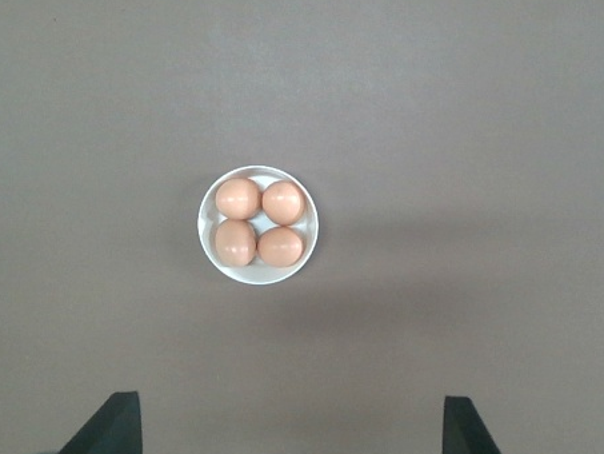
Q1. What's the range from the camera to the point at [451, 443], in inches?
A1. 5.4

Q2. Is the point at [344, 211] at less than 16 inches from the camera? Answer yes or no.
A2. no

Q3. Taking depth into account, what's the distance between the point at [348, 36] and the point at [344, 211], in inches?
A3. 7.1

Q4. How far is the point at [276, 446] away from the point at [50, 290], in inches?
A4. 12.2

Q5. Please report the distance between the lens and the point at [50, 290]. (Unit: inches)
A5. 23.0

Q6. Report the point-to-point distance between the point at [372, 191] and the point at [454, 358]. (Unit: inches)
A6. 8.3

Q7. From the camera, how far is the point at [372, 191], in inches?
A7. 21.6

